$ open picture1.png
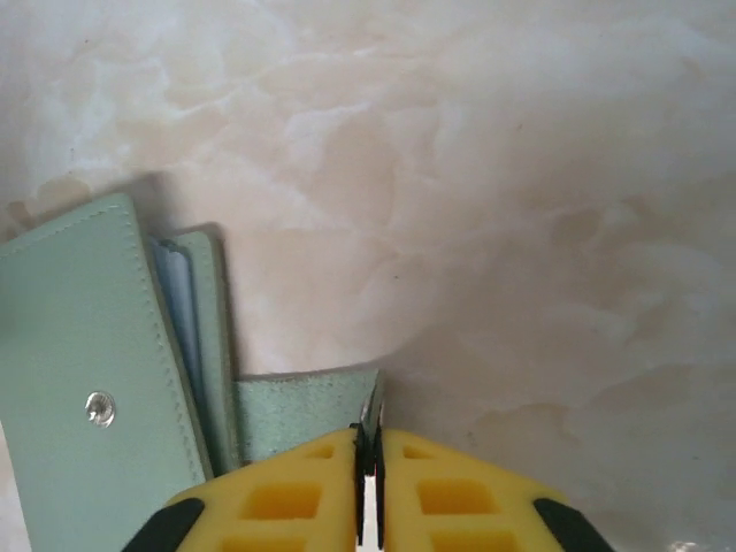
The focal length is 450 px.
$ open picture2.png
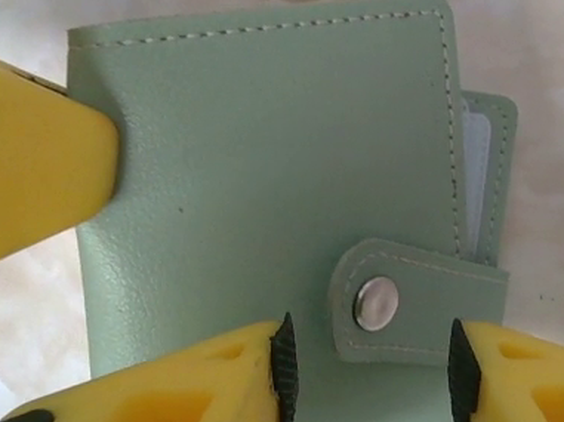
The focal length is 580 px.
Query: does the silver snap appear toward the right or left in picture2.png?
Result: right
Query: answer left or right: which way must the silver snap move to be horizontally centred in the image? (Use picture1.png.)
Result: right
